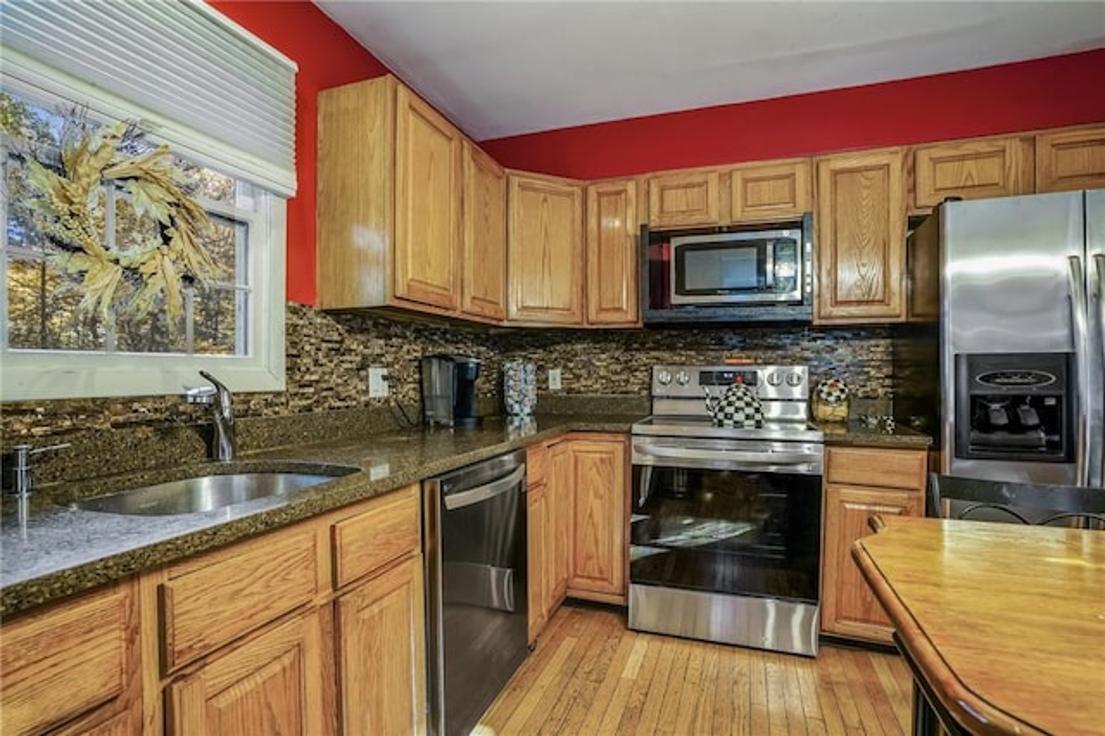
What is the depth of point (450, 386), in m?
2.46
